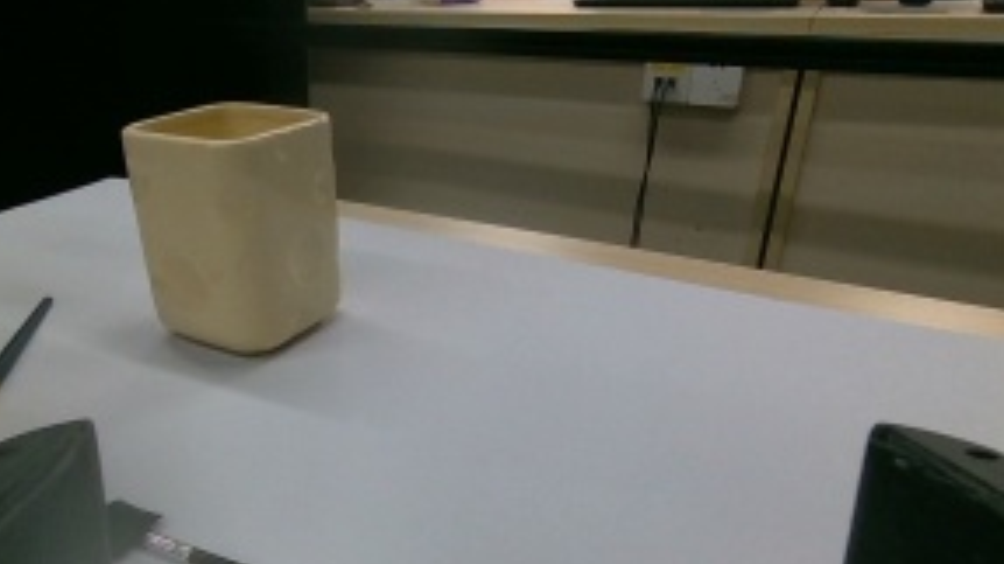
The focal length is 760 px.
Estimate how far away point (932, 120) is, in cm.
122.6
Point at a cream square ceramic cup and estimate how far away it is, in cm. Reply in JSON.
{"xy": [229, 159], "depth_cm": 33.6}
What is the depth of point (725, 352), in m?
0.38
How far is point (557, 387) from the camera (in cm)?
35.7
